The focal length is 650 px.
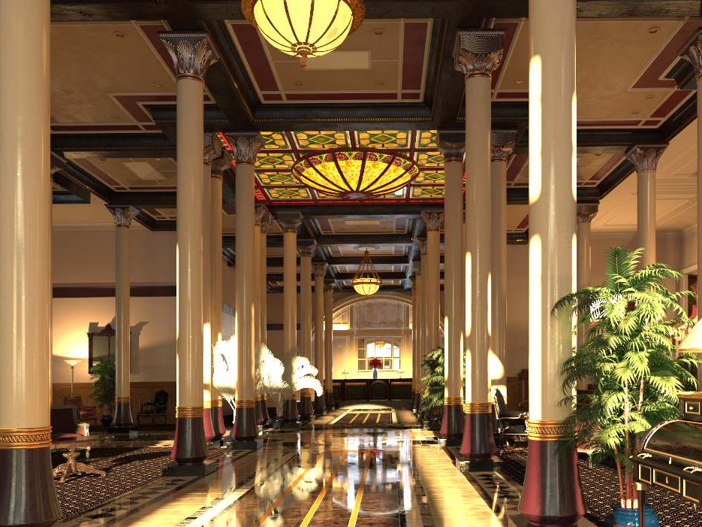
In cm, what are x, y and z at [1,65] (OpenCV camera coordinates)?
(-253, -138, 524)

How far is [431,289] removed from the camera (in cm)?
1793

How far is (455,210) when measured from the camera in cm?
1252

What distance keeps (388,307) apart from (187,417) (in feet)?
84.6

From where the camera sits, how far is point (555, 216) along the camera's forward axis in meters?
4.79

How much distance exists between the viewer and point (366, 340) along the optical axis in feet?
111

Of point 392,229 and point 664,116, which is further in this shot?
point 392,229

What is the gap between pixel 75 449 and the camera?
855 centimetres

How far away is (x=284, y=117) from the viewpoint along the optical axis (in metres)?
12.5

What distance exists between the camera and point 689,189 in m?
17.8

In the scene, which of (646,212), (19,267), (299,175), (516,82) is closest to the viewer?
(19,267)

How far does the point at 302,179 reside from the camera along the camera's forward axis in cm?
1582

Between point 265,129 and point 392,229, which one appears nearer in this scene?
point 265,129

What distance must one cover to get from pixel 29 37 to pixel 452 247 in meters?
8.37

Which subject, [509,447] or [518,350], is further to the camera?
[518,350]

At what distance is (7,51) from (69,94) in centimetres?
748

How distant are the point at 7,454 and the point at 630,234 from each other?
21898 mm

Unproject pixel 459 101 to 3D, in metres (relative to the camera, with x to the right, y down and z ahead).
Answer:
(1.79, -2.67, 11.48)

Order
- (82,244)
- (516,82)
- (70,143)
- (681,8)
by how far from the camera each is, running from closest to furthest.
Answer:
1. (681,8)
2. (516,82)
3. (70,143)
4. (82,244)

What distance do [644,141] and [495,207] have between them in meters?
3.57

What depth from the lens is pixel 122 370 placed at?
17.2 metres

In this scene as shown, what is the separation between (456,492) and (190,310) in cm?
439

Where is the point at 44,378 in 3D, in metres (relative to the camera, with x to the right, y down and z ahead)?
(-2.26, 0.86, 4.94)
